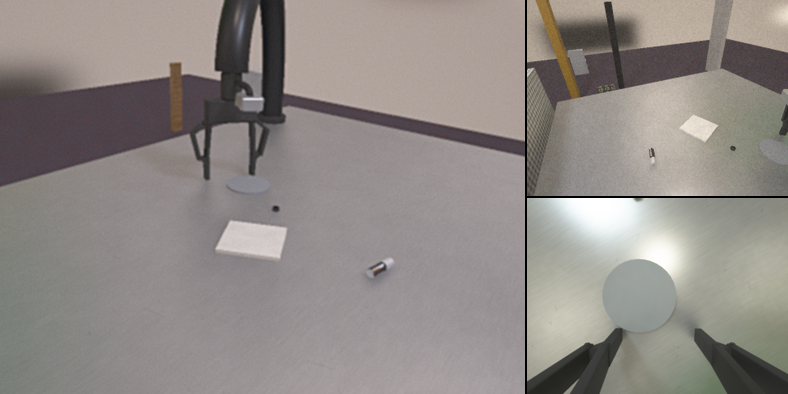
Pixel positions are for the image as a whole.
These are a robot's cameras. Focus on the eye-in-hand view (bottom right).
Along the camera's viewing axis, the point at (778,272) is 17 centimetres out.
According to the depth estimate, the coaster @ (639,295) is 16 centimetres from the camera.
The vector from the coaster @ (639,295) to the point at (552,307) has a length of 11 centimetres.
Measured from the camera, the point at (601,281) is 16 centimetres away.
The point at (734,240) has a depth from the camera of 16 centimetres.
